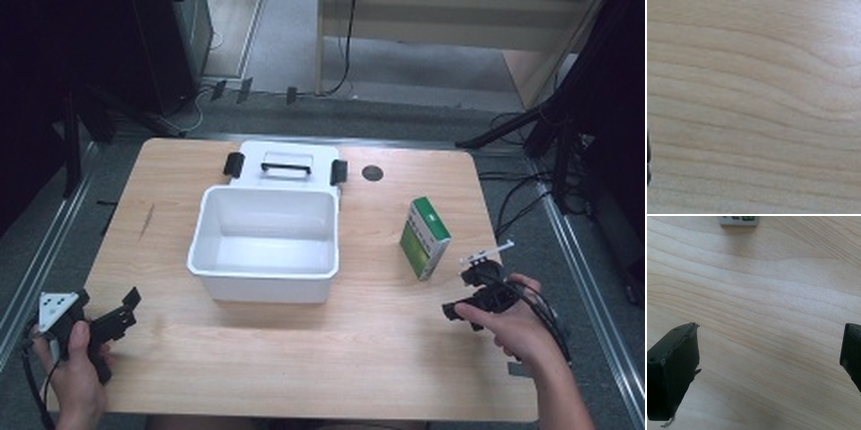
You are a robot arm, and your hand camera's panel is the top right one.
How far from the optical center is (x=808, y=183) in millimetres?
141

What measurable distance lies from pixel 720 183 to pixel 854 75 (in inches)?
2.90

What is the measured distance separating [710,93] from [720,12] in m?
0.048

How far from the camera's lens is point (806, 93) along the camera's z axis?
6.55 inches

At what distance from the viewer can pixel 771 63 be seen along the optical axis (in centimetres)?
17.5

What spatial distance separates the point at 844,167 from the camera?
146mm

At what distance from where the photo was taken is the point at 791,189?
13.9 centimetres

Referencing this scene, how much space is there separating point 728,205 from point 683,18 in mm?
89

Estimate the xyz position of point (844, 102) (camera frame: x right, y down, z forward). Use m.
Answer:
(0.036, -0.002, 0.165)

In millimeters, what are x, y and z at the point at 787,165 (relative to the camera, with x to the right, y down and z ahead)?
(12, 20, 145)

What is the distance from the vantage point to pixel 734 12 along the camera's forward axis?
7.63 inches

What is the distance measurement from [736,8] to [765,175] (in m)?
0.088

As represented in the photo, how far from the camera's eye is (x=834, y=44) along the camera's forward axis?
18.7cm

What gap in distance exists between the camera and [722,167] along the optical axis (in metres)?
0.143

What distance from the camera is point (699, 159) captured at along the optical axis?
5.67 inches

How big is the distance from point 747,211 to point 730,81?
2.11 inches

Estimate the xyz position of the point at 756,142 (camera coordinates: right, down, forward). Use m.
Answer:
(0.001, 0.012, 0.150)
